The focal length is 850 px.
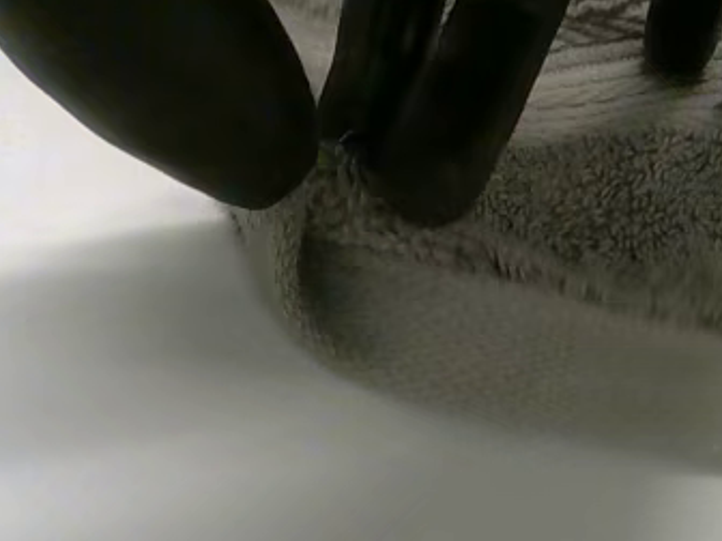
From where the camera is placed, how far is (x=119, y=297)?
123mm

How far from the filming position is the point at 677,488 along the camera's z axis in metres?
0.12

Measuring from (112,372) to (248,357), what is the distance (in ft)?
0.06

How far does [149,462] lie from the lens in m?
0.10

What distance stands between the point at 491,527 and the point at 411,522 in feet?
0.04

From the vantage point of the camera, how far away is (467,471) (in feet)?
0.37

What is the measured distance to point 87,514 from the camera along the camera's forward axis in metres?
0.10

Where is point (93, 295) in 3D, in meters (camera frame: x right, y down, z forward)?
(-0.037, 0.004, 0.122)

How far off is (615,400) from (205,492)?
0.206 ft

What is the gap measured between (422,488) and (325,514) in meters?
0.01

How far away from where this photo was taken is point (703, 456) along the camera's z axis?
0.413 ft

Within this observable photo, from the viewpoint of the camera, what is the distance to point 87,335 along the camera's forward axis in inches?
4.60

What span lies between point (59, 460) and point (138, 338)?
21 millimetres

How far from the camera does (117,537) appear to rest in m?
0.10

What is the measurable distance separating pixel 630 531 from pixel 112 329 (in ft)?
0.25

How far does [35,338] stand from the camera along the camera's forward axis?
115 millimetres

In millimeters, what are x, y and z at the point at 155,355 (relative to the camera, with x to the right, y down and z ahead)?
(-28, 12, 117)

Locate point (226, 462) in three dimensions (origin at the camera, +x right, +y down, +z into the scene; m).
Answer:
(-0.017, 0.024, 0.107)
